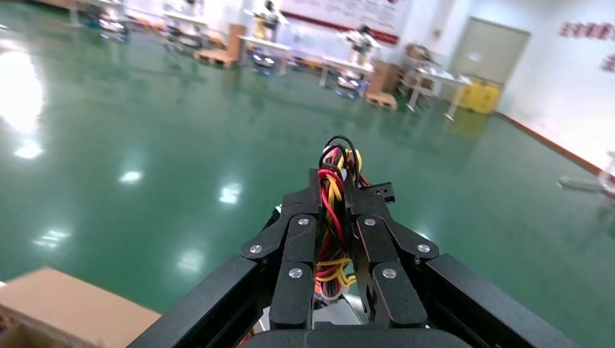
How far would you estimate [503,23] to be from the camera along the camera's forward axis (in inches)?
222.32

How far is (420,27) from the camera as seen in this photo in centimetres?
571.0

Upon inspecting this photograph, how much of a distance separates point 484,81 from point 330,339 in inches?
277.20

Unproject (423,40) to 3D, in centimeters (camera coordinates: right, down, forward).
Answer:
(207.6, -238.9, 578.5)

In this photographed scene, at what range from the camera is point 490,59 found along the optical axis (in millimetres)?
5882

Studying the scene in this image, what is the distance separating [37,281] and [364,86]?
5.779 m

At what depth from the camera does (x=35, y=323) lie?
1.907 ft

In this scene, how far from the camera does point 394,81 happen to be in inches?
234.07

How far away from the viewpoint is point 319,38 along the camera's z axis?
5.803 metres

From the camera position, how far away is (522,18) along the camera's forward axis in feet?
18.277

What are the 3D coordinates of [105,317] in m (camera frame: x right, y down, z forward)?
(-0.394, 0.281, 0.622)

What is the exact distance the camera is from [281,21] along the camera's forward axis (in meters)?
5.661

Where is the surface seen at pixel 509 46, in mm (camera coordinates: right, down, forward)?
(3619, -2285, 5762)

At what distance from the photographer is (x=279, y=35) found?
19.075 ft

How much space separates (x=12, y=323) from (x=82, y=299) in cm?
10.6

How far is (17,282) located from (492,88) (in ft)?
23.034
